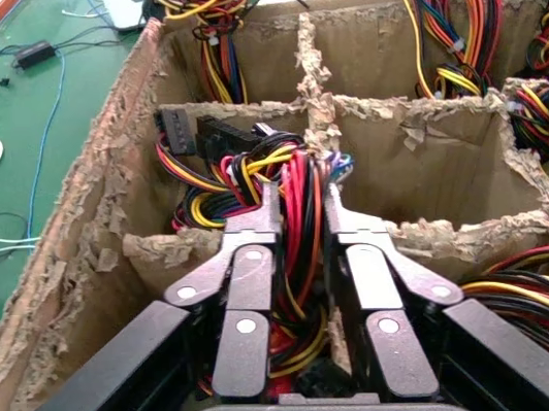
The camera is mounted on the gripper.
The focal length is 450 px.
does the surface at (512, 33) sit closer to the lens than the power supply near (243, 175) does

No

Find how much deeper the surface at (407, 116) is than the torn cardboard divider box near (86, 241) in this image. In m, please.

0.045m

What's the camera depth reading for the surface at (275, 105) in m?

0.243m

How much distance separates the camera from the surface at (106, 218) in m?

0.201m

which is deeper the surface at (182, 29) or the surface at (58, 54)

The surface at (58, 54)

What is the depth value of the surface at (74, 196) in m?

0.194m

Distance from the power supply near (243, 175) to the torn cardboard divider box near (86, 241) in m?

0.073m

